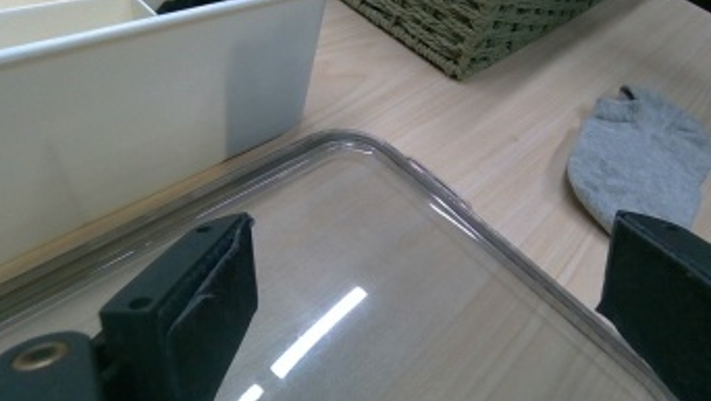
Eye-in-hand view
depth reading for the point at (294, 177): 8 inches
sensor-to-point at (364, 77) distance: 10 inches
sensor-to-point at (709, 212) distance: 10 inches
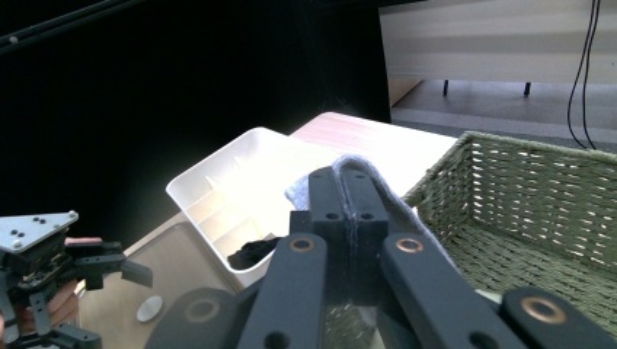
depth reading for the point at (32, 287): 12 inches
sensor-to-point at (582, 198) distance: 10 inches
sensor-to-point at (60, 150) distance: 42 inches
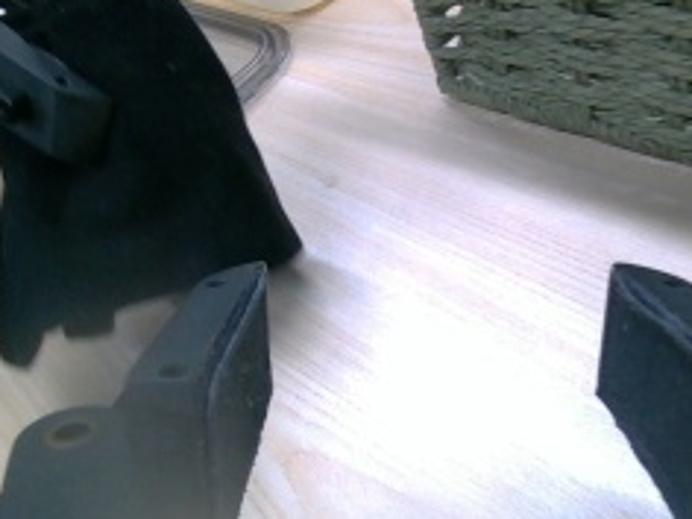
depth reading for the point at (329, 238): 8 inches
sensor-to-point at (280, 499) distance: 6 inches
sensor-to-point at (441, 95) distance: 9 inches
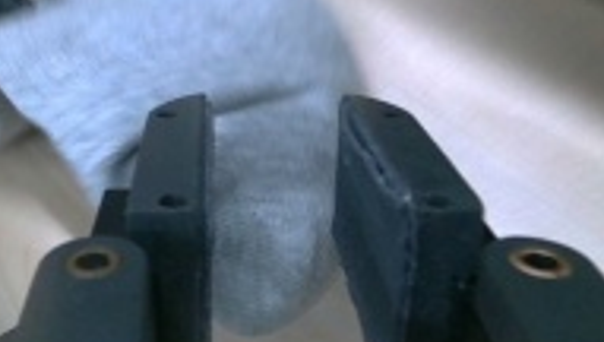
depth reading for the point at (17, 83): 5 inches
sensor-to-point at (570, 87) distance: 6 inches
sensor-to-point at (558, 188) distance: 6 inches
